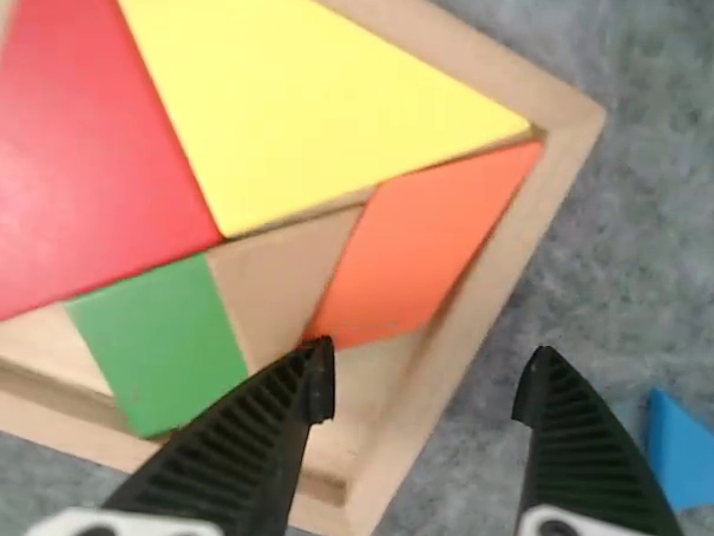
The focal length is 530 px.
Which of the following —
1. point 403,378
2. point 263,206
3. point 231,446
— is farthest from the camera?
point 403,378

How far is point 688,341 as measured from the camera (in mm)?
138

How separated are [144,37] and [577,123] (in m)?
0.088

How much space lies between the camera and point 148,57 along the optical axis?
0.102 metres

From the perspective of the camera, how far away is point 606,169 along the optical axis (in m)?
0.124

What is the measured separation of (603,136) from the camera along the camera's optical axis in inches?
4.79

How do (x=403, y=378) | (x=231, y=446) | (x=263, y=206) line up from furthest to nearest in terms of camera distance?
1. (x=403, y=378)
2. (x=263, y=206)
3. (x=231, y=446)

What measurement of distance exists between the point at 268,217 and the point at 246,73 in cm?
2.8

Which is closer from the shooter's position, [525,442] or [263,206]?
[263,206]

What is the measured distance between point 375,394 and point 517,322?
40 millimetres

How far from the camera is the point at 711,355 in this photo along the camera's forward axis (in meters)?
0.139

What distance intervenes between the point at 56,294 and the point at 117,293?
0.013m

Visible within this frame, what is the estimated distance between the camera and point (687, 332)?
13.7 cm

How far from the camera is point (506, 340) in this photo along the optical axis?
13.4 cm

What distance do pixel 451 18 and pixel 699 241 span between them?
0.083 m

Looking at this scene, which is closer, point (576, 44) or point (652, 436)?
point (576, 44)

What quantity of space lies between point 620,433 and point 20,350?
0.128 meters

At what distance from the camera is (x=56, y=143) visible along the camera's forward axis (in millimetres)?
105

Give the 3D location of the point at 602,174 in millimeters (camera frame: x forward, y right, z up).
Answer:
(124, 58, 22)

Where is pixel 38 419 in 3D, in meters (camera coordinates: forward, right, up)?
(0.122, -0.072, -0.034)

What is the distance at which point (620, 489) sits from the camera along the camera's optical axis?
0.269 ft

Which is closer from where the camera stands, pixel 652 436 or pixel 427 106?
pixel 427 106

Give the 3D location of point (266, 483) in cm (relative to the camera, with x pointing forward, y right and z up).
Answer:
(8.5, -1.4, -3.4)
